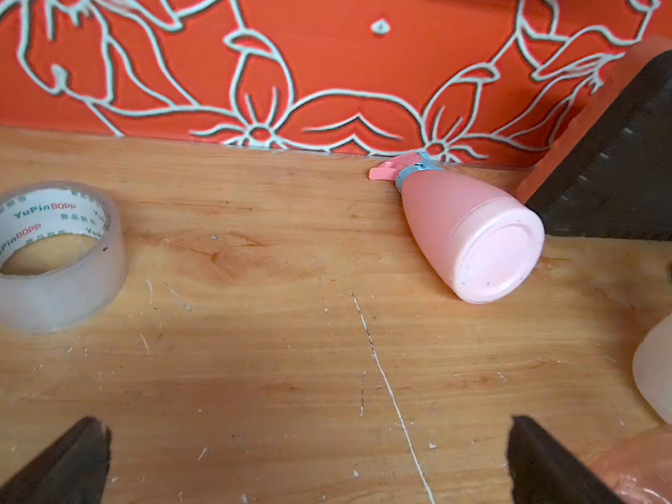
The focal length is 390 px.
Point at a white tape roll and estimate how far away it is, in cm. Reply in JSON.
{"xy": [47, 301], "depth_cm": 24.3}
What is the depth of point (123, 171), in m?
0.38
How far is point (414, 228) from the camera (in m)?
0.36
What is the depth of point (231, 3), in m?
0.38
